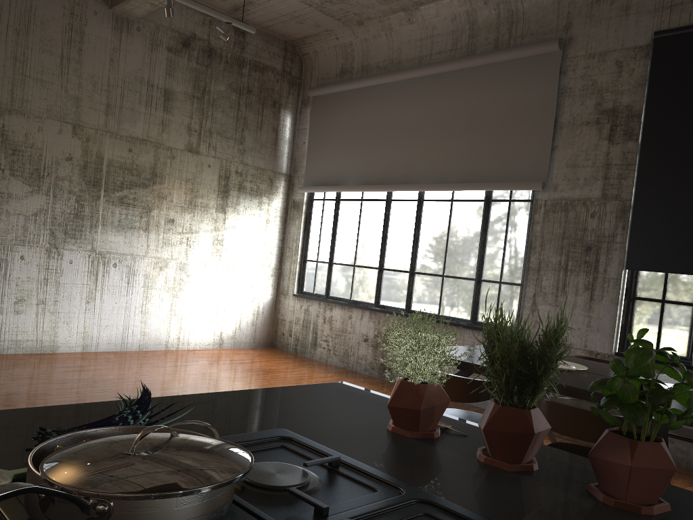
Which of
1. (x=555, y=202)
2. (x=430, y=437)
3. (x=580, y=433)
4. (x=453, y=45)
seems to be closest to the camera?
(x=430, y=437)

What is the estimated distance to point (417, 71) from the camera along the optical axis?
8.42m

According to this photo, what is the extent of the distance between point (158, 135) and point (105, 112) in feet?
2.62

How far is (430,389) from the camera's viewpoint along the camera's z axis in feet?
4.40

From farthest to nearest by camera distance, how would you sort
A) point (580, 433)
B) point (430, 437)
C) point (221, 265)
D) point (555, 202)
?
point (221, 265), point (555, 202), point (580, 433), point (430, 437)

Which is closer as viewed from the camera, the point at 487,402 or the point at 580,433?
the point at 580,433

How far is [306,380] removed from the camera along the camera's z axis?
8.02 meters

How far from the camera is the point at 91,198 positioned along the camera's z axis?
26.8ft

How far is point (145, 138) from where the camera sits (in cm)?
861

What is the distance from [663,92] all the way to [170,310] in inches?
279

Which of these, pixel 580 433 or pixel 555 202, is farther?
pixel 555 202

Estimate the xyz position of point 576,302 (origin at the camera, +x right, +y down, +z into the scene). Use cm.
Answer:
(259, 27, 675)

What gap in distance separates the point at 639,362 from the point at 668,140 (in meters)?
6.11

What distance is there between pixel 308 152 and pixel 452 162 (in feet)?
9.94

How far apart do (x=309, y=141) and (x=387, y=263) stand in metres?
2.74

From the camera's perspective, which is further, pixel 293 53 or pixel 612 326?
pixel 293 53

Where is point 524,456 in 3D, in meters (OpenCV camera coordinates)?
(0.35, 0.35, 1.18)

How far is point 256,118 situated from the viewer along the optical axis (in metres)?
9.89

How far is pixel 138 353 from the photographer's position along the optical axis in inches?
341

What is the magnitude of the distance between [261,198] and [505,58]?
179 inches

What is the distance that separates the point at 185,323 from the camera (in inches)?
368

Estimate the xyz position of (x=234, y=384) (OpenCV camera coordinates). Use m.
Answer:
(-1.37, 1.28, 7.34)

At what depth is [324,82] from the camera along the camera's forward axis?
1005cm
